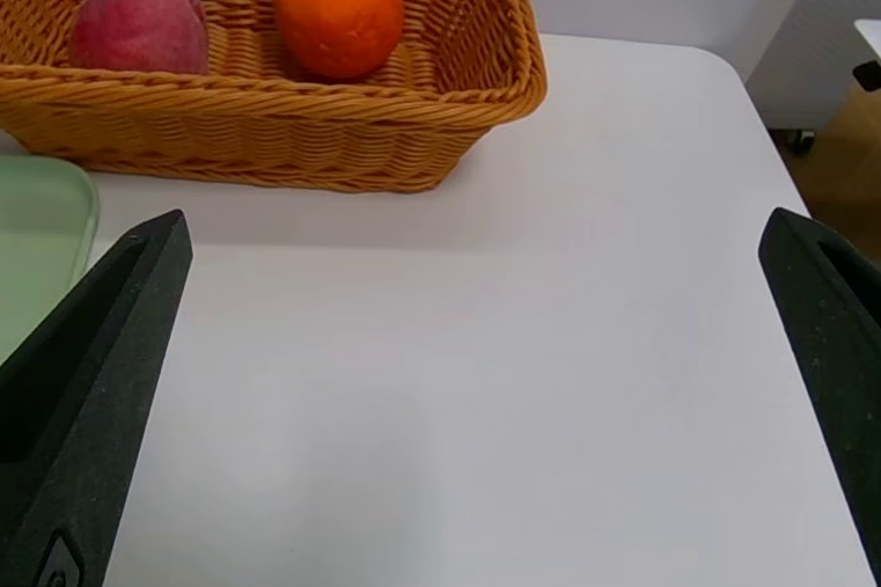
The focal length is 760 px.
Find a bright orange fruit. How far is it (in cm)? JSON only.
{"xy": [338, 6], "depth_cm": 39.5}
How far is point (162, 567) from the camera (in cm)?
27.7
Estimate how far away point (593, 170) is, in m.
0.452
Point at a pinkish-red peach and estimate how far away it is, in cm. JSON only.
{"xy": [140, 22], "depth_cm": 35.3}
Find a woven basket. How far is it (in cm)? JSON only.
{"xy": [215, 123], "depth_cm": 34.5}
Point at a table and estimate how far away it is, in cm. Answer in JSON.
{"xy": [425, 400], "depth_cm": 33.8}
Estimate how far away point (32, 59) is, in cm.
41.6
